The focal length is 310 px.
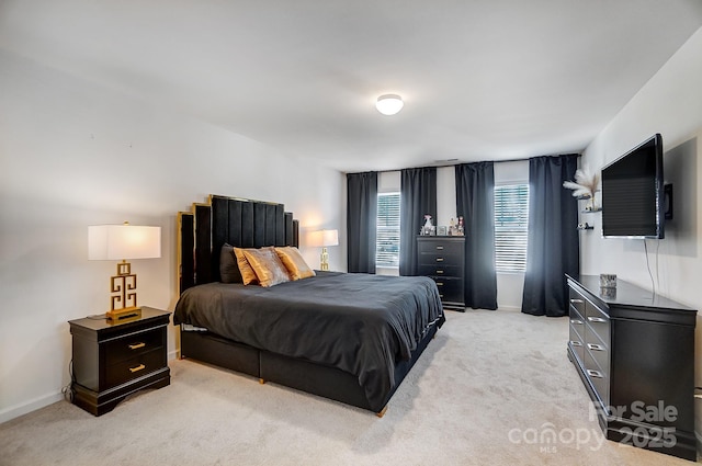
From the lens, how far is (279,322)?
2539 mm

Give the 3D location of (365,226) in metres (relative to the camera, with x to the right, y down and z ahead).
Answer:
(0.31, -0.14, 6.47)

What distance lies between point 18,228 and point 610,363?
4173 mm

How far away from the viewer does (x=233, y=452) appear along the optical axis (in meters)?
1.86

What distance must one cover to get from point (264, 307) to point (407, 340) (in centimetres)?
122

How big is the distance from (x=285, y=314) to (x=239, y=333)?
535 millimetres

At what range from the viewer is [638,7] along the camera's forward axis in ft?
5.67

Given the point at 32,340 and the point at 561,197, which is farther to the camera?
the point at 561,197

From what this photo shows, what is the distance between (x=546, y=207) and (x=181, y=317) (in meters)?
5.35

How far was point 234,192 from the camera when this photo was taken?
13.1 ft

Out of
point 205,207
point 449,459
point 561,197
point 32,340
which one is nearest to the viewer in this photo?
point 449,459

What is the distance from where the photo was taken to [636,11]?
1763mm

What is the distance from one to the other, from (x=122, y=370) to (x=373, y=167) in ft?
15.8

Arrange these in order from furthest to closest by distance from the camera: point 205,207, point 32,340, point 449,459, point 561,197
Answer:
point 561,197 → point 205,207 → point 32,340 → point 449,459

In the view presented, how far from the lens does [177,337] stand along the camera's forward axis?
10.8 feet

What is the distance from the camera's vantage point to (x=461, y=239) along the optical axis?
208 inches

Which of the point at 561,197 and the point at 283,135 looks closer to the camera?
the point at 283,135

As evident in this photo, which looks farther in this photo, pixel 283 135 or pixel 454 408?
pixel 283 135

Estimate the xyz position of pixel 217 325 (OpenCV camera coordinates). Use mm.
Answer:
(-1224, 846, 2861)

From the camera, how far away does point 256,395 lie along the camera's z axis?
99.3 inches

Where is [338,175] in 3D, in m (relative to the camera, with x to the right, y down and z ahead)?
(-0.26, -1.18, 6.46)

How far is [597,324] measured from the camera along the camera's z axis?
7.48ft

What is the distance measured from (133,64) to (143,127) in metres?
0.82
